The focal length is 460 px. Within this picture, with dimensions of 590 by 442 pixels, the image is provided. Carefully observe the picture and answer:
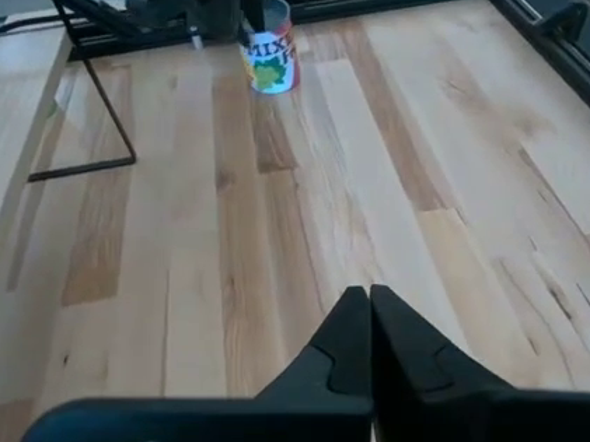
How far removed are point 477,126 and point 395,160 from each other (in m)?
0.102

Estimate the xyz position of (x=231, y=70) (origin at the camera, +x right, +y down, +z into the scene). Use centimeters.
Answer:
(-8.1, -19.5, 59.9)

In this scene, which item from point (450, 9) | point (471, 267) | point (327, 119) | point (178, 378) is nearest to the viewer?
point (178, 378)

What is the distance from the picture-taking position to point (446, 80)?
537mm

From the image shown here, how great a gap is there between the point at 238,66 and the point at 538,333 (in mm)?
474

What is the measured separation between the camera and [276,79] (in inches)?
21.03

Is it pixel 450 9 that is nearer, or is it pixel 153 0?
pixel 153 0

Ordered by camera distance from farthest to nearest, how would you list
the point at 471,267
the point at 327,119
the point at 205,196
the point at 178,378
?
the point at 327,119, the point at 205,196, the point at 471,267, the point at 178,378

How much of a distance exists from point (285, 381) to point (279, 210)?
0.368 metres

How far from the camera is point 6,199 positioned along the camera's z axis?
261 millimetres

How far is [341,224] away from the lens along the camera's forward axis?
411 millimetres

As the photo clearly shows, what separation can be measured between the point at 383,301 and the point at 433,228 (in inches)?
12.51

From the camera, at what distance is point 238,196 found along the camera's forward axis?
17.64 inches

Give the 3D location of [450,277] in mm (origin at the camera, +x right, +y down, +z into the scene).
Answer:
(126, 46, 362)

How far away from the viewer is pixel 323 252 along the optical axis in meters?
0.392

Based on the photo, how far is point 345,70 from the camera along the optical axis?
573 millimetres

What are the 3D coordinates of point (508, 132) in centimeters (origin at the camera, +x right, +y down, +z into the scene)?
(22.2, -9.3, 46.6)

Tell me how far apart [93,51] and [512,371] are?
0.653 m

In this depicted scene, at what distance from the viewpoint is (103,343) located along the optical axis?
14.14 inches

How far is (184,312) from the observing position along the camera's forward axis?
14.52 inches

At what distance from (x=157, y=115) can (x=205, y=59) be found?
0.126 m

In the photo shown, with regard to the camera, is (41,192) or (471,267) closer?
(471,267)

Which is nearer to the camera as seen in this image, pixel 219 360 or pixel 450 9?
pixel 219 360
